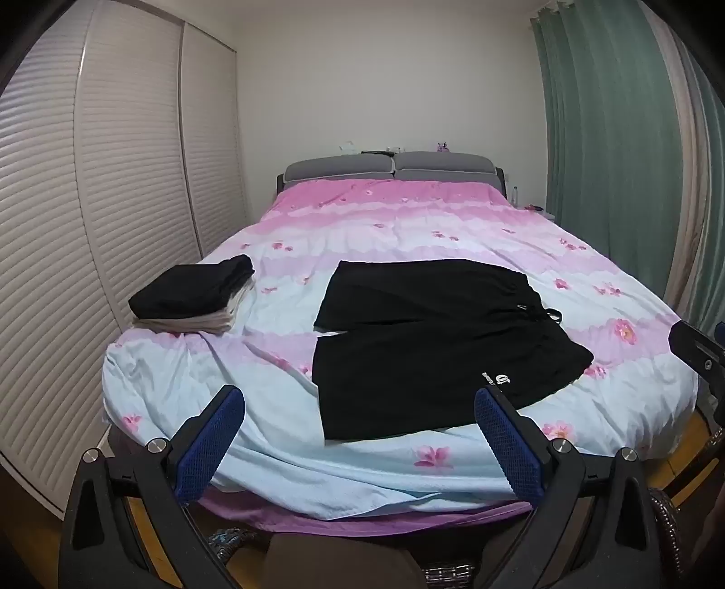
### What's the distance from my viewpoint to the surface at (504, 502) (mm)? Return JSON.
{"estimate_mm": 234}

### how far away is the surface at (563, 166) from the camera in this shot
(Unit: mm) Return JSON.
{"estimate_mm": 1705}

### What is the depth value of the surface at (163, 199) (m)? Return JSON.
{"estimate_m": 1.299}

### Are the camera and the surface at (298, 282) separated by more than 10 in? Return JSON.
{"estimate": true}

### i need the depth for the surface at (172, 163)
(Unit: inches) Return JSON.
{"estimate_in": 51.7}

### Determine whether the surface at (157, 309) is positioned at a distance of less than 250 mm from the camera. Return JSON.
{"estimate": false}

